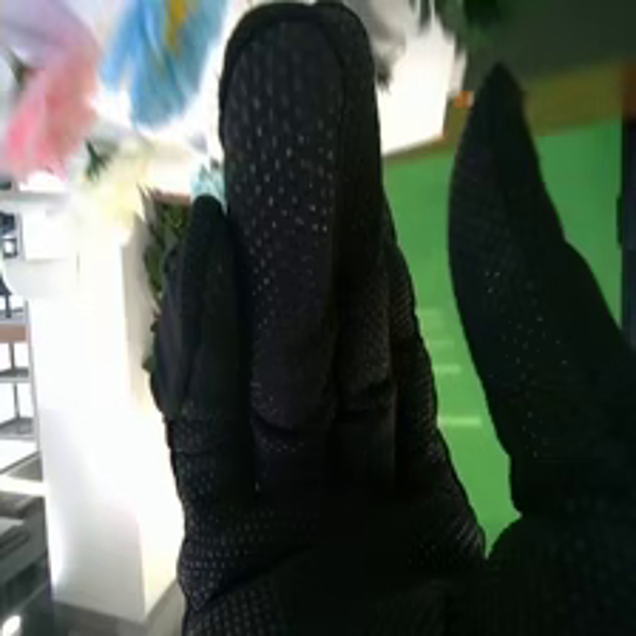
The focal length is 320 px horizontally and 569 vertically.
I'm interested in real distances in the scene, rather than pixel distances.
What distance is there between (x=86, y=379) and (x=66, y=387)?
9.02 inches

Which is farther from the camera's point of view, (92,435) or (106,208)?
(92,435)

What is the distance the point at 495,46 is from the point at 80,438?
351.8 cm

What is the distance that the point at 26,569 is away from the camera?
332.7 centimetres

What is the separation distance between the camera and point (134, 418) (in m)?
2.729

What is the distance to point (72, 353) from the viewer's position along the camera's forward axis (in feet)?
9.134

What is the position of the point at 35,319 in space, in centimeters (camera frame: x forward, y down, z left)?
(285.8, 1.7, 256.8)

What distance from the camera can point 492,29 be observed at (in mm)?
167

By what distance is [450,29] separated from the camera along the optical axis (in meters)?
0.163

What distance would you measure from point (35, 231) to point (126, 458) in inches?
50.89

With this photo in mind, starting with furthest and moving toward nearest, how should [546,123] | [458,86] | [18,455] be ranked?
1. [18,455]
2. [546,123]
3. [458,86]

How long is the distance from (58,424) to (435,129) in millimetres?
3636

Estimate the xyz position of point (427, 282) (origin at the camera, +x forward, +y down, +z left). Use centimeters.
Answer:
(104.3, -6.1, -34.5)

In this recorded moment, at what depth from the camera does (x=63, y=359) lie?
2808mm

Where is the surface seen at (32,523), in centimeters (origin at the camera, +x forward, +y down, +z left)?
(360.0, 132.2, 326.0)

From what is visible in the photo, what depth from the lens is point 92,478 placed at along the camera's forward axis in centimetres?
281.4

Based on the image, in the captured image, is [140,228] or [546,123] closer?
[546,123]

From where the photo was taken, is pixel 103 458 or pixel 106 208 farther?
pixel 103 458

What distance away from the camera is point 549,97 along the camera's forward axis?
9.67 inches

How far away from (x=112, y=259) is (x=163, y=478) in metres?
1.206

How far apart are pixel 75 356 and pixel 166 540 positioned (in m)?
1.243

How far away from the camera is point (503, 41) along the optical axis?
0.577 ft

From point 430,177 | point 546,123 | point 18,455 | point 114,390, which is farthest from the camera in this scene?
point 18,455
